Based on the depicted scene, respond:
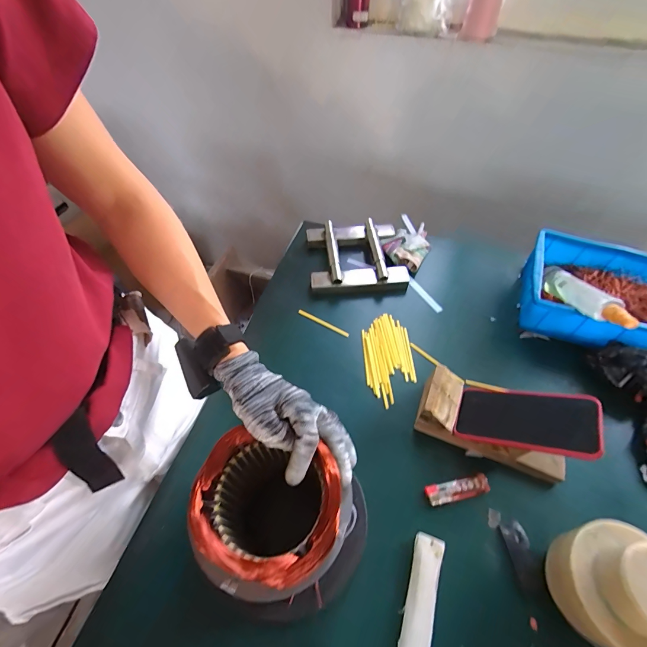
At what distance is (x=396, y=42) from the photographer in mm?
789

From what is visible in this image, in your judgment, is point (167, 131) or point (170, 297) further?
point (167, 131)

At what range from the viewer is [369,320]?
2.212 feet

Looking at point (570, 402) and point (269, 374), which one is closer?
point (269, 374)

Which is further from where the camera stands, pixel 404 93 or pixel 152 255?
pixel 404 93

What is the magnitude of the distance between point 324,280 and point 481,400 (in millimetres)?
341

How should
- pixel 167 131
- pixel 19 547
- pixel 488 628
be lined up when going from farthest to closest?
pixel 167 131, pixel 488 628, pixel 19 547

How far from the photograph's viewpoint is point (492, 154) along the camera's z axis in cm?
107.4

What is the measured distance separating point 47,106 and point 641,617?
2.076 feet

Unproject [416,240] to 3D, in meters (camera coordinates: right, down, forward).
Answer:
(0.202, -0.180, 0.722)

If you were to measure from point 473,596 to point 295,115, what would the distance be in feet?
4.105

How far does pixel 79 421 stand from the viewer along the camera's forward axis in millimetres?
290

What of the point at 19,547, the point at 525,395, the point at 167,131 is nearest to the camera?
the point at 19,547

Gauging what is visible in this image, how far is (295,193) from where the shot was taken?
1.209 metres

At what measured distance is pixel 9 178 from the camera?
0.172 meters

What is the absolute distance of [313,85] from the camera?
0.986 m

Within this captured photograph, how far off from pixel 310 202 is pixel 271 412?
103.7cm

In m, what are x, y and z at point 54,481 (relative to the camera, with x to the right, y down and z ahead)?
(-0.241, 0.142, 0.297)

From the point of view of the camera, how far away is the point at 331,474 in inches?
12.31

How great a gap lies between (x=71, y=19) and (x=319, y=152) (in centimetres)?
99.1

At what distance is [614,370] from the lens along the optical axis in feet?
1.716

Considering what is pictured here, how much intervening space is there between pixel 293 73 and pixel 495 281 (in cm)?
89.4

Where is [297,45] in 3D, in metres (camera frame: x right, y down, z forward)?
(-0.076, -0.816, 0.970)
